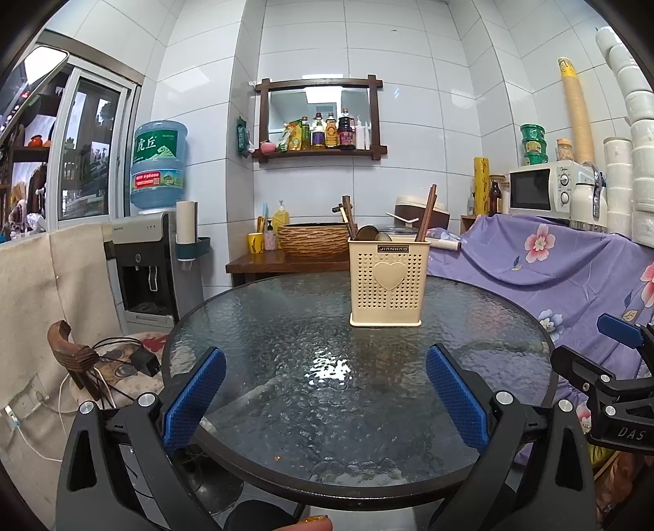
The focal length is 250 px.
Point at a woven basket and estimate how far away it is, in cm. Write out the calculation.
Position in the image: (307, 240)
Edge pixels: (312, 224), (313, 257)
Size in the image = √((313 − 312)² + (257 − 224)²) = 33 px
Actual size ≈ 14.5 cm
Depth = focal length × actual size ÷ size in the image = 250 × 14.5 ÷ 33 = 109.8 cm
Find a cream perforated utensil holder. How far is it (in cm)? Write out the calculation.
Position in the image: (387, 271)
Edge pixels: (351, 283), (425, 282)
Size in the image = √((425 − 351)² + (283 − 282)²) = 74 px
Actual size ≈ 13.1 cm
Depth = focal length × actual size ÷ size in the image = 250 × 13.1 ÷ 74 = 44.3 cm
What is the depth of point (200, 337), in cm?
41.1
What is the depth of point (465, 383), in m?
0.077
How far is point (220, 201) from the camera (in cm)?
103.6
